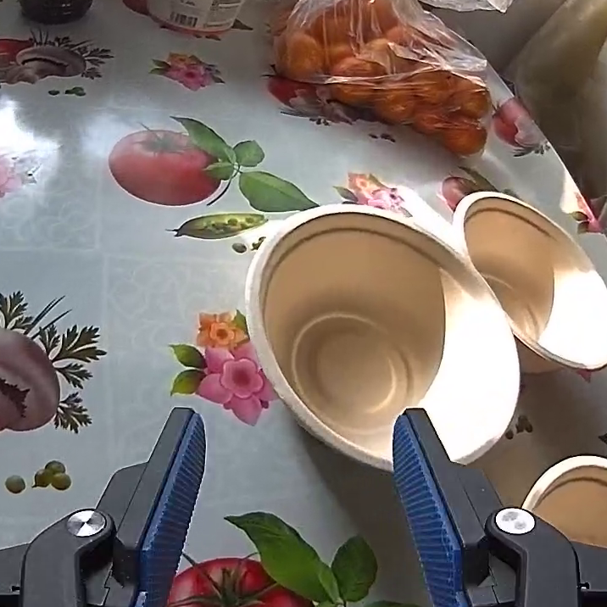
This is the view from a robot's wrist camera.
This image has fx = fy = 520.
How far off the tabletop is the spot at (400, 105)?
It's 2.2 cm up.
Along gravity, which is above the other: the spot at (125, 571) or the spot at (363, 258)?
The spot at (125, 571) is higher.
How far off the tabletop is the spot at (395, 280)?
It's 3.1 cm up.
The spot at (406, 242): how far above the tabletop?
Its height is 4.8 cm.
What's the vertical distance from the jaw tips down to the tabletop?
The tips are 8.7 cm up.
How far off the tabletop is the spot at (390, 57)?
It's 5.1 cm up.
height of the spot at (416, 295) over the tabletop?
It's 2.9 cm up.
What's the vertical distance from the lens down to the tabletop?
It's 20.4 cm up.
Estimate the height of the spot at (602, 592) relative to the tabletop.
It's 14.9 cm up.
